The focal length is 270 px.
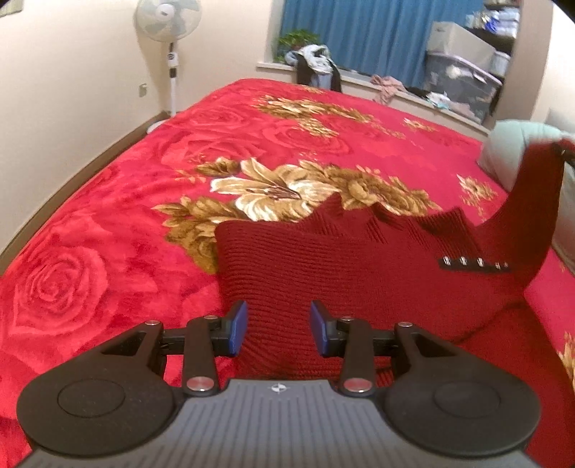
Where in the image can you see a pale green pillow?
[518, 151]

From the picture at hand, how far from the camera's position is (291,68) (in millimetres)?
1570

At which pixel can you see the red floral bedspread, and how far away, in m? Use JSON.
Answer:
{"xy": [107, 259], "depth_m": 0.273}

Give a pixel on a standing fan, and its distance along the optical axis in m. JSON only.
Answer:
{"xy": [172, 61], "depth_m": 1.381}

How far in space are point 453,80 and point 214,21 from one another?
177.2 cm

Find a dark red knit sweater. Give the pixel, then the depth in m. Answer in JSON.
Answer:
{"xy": [341, 273], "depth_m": 0.267}

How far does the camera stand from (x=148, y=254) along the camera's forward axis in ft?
0.958

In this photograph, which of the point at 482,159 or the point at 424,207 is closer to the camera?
the point at 424,207

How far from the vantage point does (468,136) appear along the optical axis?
1.210 m

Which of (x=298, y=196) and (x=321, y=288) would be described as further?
(x=298, y=196)

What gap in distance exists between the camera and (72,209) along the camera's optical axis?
33.6cm

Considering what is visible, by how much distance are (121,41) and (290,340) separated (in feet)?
5.995

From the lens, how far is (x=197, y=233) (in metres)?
0.335

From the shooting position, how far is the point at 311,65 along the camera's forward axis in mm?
1483

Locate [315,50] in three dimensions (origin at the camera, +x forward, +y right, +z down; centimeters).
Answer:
(149.0, 23.5, -131.3)

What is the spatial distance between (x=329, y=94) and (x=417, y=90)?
1.187 meters

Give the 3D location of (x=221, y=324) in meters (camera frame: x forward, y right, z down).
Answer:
(0.100, -0.023, 0.032)

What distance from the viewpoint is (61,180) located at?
102.0cm

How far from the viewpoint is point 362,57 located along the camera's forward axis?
189.7 cm

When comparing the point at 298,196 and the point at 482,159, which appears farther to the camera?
the point at 482,159

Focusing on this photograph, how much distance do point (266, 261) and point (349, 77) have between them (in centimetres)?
185.5
